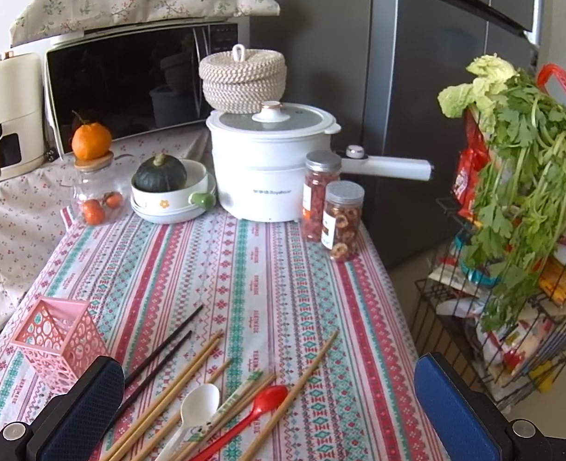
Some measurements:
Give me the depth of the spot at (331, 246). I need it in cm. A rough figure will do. I'd say 55 centimeters.
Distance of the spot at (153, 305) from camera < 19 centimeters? No.
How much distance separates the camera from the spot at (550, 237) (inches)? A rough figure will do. Depth: 11 inches.
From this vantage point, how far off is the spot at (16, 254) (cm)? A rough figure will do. The spot at (16, 254) sits about 70 centimeters away.
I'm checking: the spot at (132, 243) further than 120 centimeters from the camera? No.
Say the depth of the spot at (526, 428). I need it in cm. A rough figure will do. Maybe 6 centimeters.
